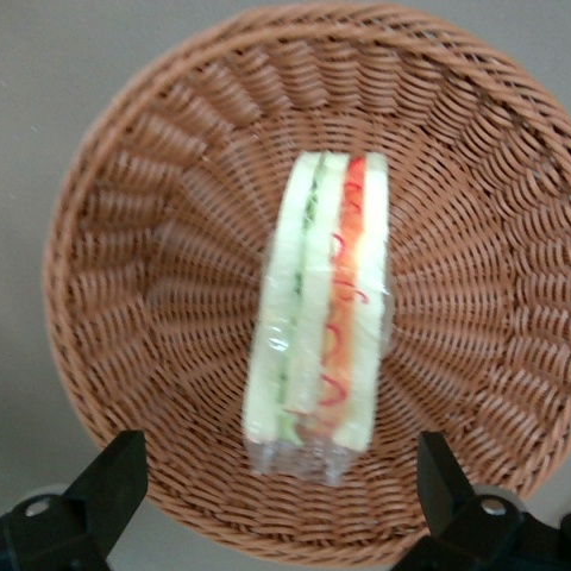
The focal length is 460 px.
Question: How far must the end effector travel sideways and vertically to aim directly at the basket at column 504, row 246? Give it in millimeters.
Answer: Correction is 118mm right and 61mm up.

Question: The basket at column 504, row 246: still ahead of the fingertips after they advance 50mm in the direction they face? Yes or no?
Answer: yes

